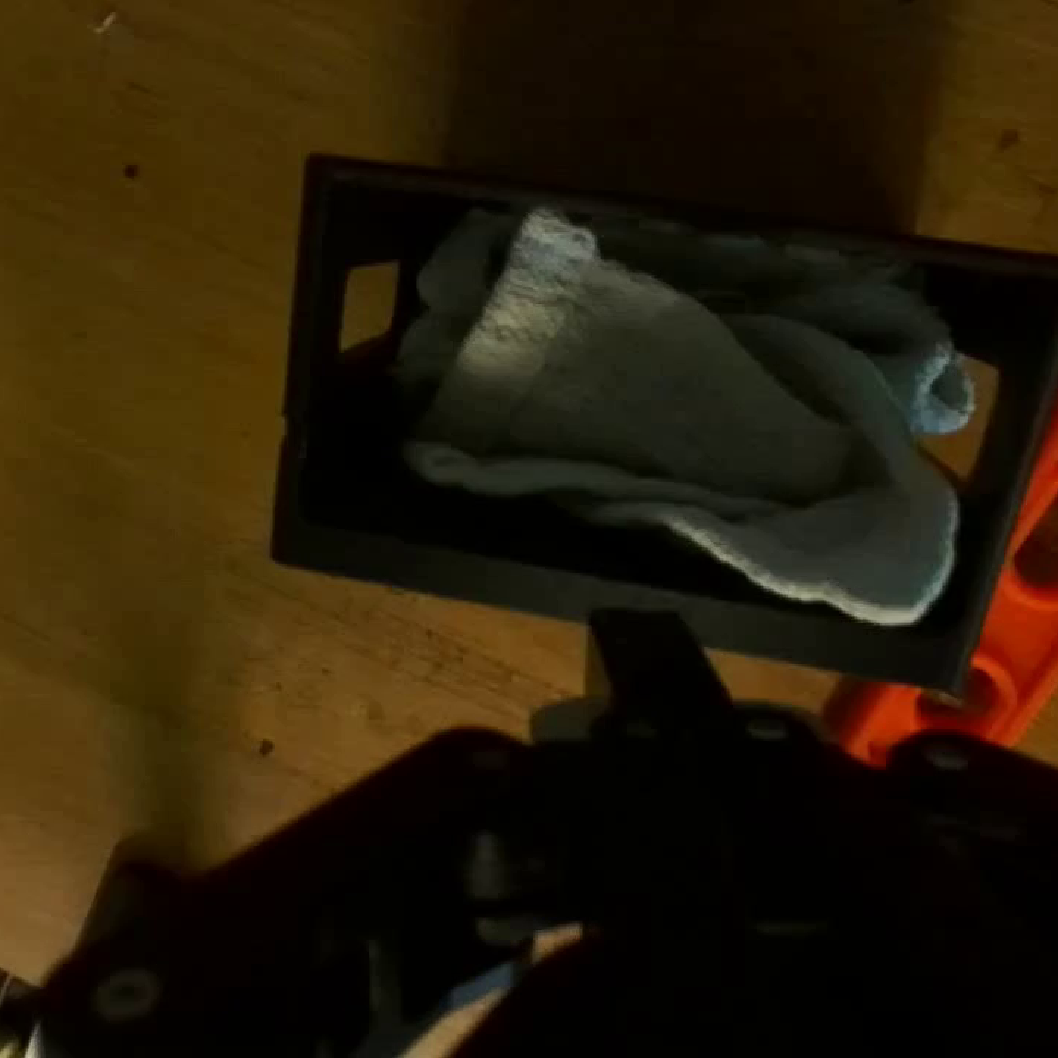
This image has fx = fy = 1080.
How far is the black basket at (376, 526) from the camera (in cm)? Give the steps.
Actual size ≈ 13.4 cm
Opposite edges: (288, 374), (1028, 476)
Size in pixels = √((1028 - 288)² + (476 - 374)²) = 747 px
Distance from the camera = focal length · actual size / size in pixels = 1080 · 13.4 / 747 = 19.4 cm
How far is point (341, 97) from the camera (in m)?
0.317
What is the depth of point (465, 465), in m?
0.223
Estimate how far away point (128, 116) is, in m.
0.331
